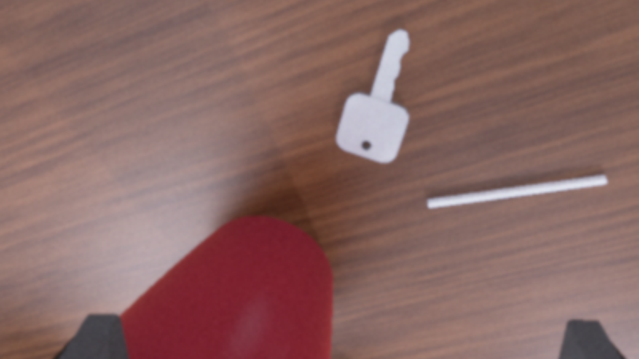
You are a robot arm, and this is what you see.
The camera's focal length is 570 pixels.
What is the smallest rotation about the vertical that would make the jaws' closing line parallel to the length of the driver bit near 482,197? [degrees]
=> 15
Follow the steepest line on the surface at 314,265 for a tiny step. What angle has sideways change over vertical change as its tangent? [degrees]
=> 10
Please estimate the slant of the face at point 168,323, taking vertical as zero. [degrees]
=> 5
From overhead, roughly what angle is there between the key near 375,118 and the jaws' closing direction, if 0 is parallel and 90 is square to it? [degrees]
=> 75
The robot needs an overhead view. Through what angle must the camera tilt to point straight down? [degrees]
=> 30
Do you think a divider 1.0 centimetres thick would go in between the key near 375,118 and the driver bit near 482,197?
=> Yes
